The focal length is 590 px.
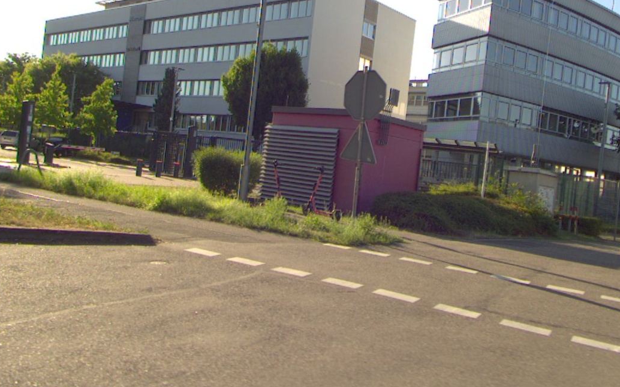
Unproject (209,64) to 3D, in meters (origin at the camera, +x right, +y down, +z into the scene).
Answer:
(-10.87, -13.39, 63.54)

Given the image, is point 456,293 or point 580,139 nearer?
point 456,293

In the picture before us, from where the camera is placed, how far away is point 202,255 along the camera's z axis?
25.8 ft

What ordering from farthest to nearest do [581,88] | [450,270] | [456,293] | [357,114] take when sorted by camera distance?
[581,88] → [357,114] → [450,270] → [456,293]

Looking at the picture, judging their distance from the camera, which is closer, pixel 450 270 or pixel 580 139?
pixel 450 270

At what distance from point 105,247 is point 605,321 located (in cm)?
607

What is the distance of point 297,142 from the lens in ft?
58.7

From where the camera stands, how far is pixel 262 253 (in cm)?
836

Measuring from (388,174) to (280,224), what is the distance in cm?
770

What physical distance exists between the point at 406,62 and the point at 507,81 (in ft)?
88.9

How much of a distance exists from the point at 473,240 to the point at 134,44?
224 ft

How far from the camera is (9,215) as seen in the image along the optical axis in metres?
8.83

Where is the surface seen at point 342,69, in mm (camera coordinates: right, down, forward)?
(3194, -11742, 57625)

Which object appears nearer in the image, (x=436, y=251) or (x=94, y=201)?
(x=436, y=251)

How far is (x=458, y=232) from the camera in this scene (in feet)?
47.2

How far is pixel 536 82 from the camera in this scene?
41199mm

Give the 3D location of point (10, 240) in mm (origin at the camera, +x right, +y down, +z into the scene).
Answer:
(-3789, 571, 7516)

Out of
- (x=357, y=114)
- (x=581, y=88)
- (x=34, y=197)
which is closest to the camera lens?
(x=357, y=114)

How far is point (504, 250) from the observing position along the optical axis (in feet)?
38.0

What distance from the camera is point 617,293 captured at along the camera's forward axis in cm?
811

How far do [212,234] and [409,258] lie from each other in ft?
10.5

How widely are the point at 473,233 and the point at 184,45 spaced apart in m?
57.7

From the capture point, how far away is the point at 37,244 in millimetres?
7567
